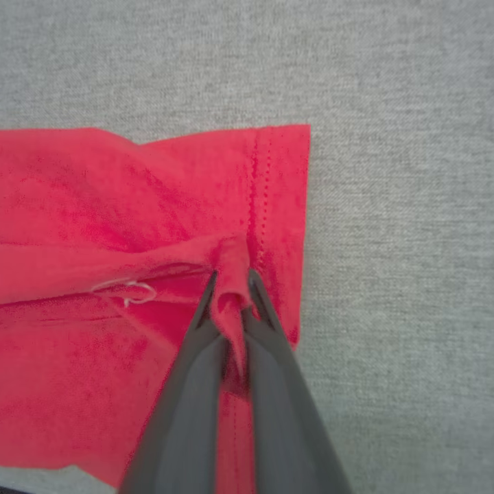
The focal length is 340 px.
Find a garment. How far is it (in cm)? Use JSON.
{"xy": [50, 235], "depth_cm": 13.0}
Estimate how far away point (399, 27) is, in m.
0.116
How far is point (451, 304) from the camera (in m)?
0.107
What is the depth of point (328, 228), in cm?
11.6
